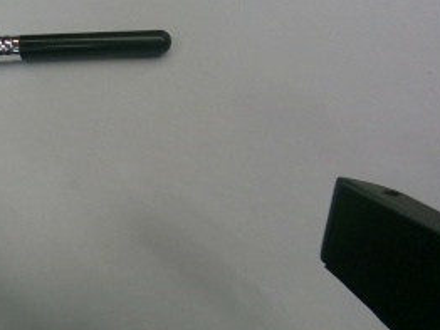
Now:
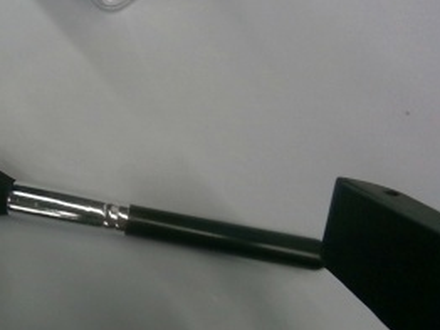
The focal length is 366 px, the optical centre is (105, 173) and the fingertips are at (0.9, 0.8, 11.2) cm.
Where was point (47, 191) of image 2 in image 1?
out of view
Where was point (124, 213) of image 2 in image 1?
[16, 39]
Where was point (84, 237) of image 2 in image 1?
out of view
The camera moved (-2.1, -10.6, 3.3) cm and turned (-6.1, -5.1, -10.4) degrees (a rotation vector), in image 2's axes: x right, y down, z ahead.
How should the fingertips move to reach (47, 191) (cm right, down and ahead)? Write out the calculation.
Match in image 1: out of view, so can't triangulate
Depth by eye: about 14.4 cm
Right of the camera = (x - centre x) * depth / focal length = (47 - 105) * 14.4 / 366 = -2.3 cm
Down from the camera = (y - centre y) * depth / focal length = (191 - 173) * 14.4 / 366 = 0.7 cm
From the fingertips = (right, down, depth) - fingertips = (-2.3, 0.7, 14.4) - (0.9, 0.8, 11.2) = (-3.2, -0.1, 3.2) cm
Between the fingers? no
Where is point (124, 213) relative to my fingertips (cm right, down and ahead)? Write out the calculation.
Match in image 1: (16, 39)
Lens distortion: small
Without the rotation = (16, 39) rotated by (6.1, 5.1, 10.4) degrees = (76, -16)
Shift in y = -16 - 213 = -229 px
Pixels from centre = -16 - 173 = -189 px
Depth = (focal length * move down - pixels from centre * move ahead) / shift = (366 * (-10.6) - (-189) * 3.3) / (-229) = (-3879.6 - (-623.7)) / (-229) = -3255.9 / (-229) = 14.2 cm
Right of the camera = (x - centre x) * depth / focal length = (124 - 105) * 14.2 / 366 = 0.7 cm
Down from the camera = (y - centre y) * depth / focal length = (213 - 173) * 14.2 / 366 = 1.6 cm
From the fingertips = (right, down, depth) - fingertips = (0.7, 1.6, 14.2) - (0.9, 0.8, 11.2) = (-0.2, 0.8, 3.0) cm
Between the fingers? no
